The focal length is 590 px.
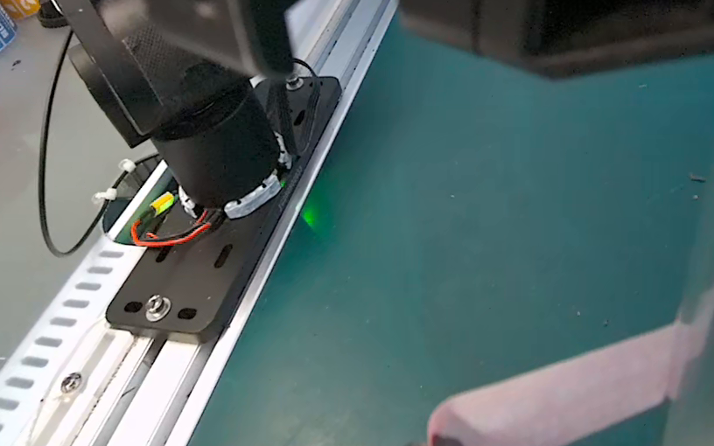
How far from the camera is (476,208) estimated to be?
1.077 ft

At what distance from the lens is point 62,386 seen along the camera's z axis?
13.06 inches

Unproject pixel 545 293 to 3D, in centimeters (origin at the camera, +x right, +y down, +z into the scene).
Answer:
(9.3, 3.0, 28.2)

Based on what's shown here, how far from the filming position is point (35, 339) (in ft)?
1.197

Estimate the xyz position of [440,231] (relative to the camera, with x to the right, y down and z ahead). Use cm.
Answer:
(4.8, 0.3, 32.7)

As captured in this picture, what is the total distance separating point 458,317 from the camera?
0.289 meters

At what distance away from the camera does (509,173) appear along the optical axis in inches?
13.27

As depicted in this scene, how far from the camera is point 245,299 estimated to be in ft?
1.105

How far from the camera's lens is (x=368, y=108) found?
418mm

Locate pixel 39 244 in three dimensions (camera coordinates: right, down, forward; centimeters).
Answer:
(-20.9, 1.0, 42.4)

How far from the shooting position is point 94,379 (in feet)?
1.092

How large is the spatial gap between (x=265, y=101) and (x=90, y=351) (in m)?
0.161

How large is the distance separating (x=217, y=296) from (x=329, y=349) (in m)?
0.071

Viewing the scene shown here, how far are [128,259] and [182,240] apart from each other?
0.044m

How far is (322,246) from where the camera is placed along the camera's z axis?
0.346 metres
